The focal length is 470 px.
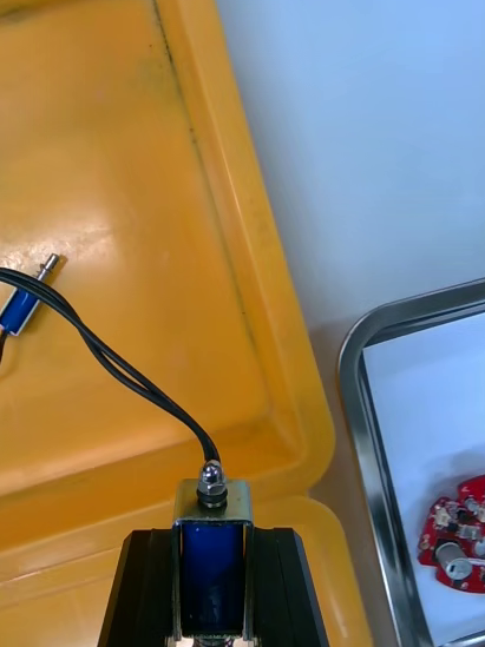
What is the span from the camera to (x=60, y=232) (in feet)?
0.879

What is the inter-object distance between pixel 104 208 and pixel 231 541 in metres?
0.221

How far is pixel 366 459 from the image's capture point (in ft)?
0.891

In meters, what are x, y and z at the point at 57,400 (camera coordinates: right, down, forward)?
(-0.113, 0.047, 0.277)

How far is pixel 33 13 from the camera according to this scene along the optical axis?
25.6 centimetres

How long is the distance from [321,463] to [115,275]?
0.157 m

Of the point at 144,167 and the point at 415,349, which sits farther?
the point at 415,349

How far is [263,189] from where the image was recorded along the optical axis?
21.3 centimetres

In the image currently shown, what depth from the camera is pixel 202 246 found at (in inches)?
10.92

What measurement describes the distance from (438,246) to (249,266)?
0.136 metres

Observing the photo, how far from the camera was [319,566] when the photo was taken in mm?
234

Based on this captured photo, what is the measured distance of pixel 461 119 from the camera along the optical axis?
0.943ft

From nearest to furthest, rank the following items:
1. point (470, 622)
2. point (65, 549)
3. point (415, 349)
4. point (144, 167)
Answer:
1. point (65, 549)
2. point (144, 167)
3. point (415, 349)
4. point (470, 622)

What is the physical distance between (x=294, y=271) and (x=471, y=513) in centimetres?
18.9

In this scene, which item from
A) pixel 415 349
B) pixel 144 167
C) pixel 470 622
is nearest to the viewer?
pixel 144 167

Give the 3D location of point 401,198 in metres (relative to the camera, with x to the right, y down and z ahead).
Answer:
(0.097, -0.076, 0.288)

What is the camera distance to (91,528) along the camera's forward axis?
22.2 cm

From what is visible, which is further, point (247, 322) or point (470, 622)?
point (470, 622)

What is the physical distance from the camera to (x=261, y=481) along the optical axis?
0.745 feet

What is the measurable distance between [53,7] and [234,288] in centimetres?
19.1

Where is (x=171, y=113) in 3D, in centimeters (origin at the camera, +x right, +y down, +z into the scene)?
(-4.1, -12.3, 26.8)

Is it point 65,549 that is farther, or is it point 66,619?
point 66,619

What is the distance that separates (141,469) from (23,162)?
193 mm
